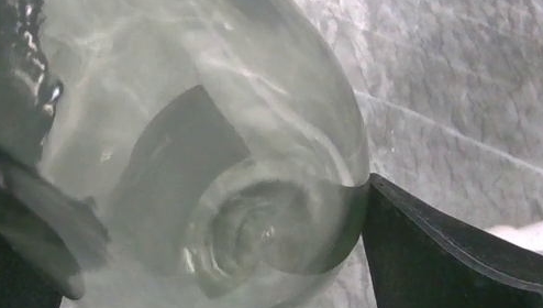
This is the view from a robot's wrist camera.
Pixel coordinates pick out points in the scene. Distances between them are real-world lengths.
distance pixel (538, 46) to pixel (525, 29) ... 1.3 centimeters
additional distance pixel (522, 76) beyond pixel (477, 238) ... 19.9 centimeters
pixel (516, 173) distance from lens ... 28.2 centimeters
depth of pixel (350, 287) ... 25.7 centimeters
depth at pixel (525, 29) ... 30.2 centimeters
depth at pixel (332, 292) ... 25.6 centimeters
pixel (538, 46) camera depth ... 30.1 centimeters
